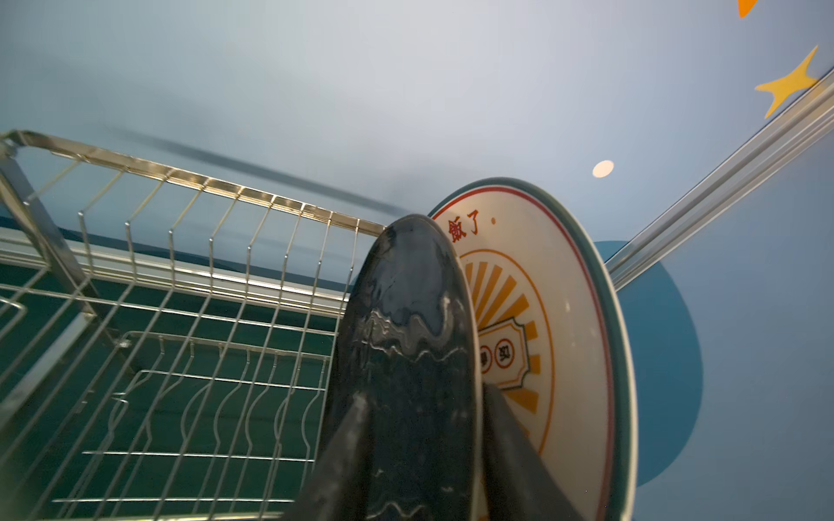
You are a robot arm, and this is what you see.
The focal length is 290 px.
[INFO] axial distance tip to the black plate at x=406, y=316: 1.4 inches
